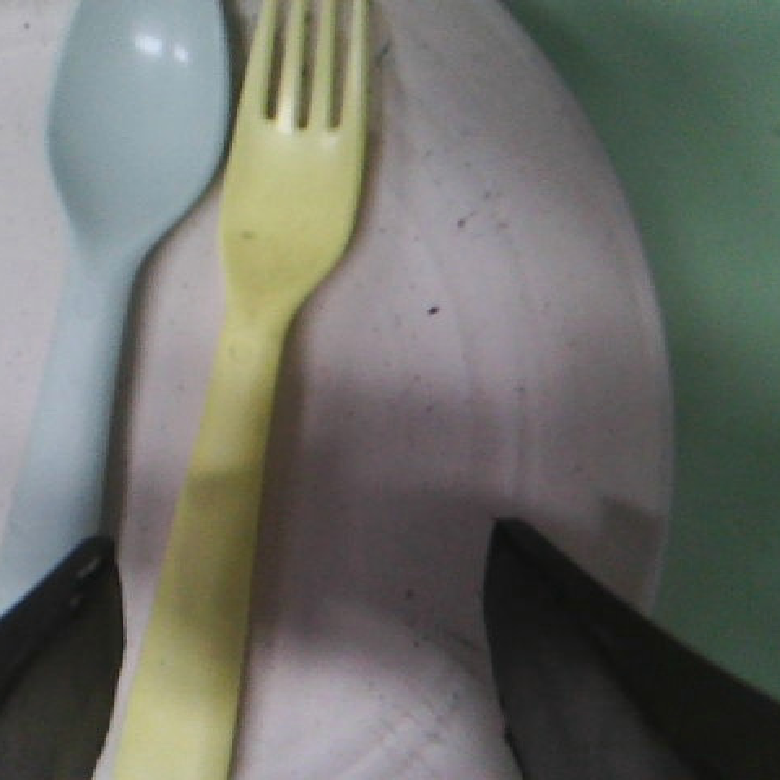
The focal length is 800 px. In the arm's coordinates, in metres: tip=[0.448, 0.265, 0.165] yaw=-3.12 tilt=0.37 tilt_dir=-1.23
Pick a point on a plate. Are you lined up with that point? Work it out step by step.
Plate: pixel (475, 372)
Spot straight below the gripper: (340, 538)
Offset right in the picture ~ 0.026 m
Offset up in the picture ~ 0.030 m
Picture right, in the arm's axes = (cos(yaw), sin(yaw)) = (cos(-3.12), sin(-3.12)) = (-1.000, -0.022)
Picture up, in the arm's axes = (-sin(yaw), cos(yaw)) = (0.022, -1.000)
Move = offset right * picture right + offset up * picture up = 0.026 * (-1.000, -0.022) + 0.030 * (0.022, -1.000) = (-0.025, -0.031) m
Goal = tip + move = (0.448, 0.265) + (-0.025, -0.031) = (0.423, 0.234) m
Distance to move = sqrt((-0.025)**2 + (-0.031)**2) = 0.040 m
Lined up (within 0.02 m)? 0.040 >= 0.02, so no
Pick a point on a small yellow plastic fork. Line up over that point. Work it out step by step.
Small yellow plastic fork: pixel (294, 161)
Spot straight below the gripper: (340, 538)
Offset right in the picture ~ -0.006 m
Offset up in the picture ~ 0.068 m
Picture right, in the arm's axes = (cos(yaw), sin(yaw)) = (cos(-3.12), sin(-3.12)) = (-1.000, -0.022)
Picture up, in the arm's axes = (-sin(yaw), cos(yaw)) = (0.022, -1.000)
Move = offset right * picture right + offset up * picture up = -0.006 * (-1.000, -0.022) + 0.068 * (0.022, -1.000) = (0.007, -0.068) m
Goal = tip + move = (0.448, 0.265) + (0.007, -0.068) = (0.455, 0.197) m
Distance to move = sqrt(0.007**2 + (-0.068)**2) = 0.068 m
Lined up to begin with (within 0.02 m)? 0.068 >= 0.02, so no
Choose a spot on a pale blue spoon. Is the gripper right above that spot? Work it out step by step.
Pale blue spoon: pixel (138, 101)
Spot straight below the gripper: (340, 538)
Offset right in the picture ~ -0.032 m
Offset up in the picture ~ 0.080 m
Picture right, in the arm's axes = (cos(yaw), sin(yaw)) = (cos(-3.12), sin(-3.12)) = (-1.000, -0.022)
Picture up, in the arm's axes = (-sin(yaw), cos(yaw)) = (0.022, -1.000)
Move = offset right * picture right + offset up * picture up = -0.032 * (-1.000, -0.022) + 0.080 * (0.022, -1.000) = (0.034, -0.079) m
Goal = tip + move = (0.448, 0.265) + (0.034, -0.079) = (0.482, 0.186) m
Distance to move = sqrt(0.034**2 + (-0.079)**2) = 0.086 m
Lined up (within 0.02 m)? 0.086 >= 0.02, so no
